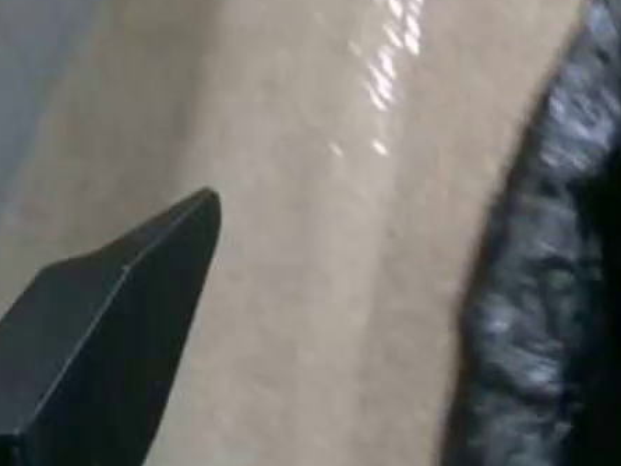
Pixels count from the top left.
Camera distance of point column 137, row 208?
~18.7 in
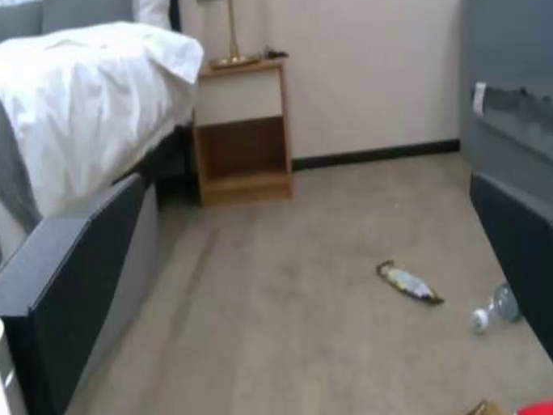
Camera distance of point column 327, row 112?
~76.6 in
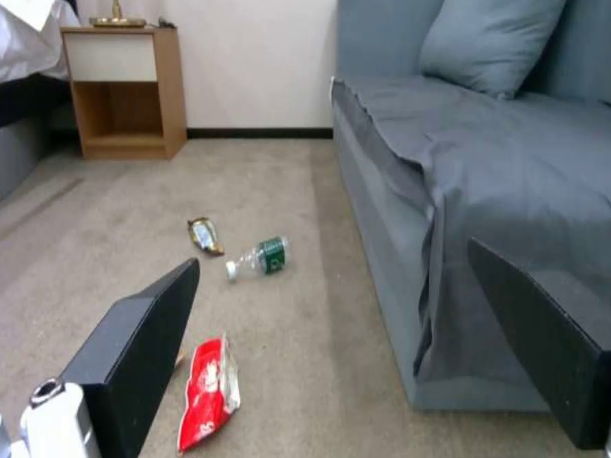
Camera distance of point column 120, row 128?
~71.1 in
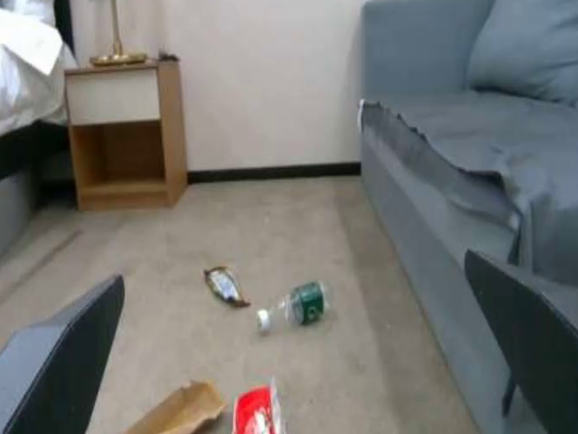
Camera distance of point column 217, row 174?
~80.8 in
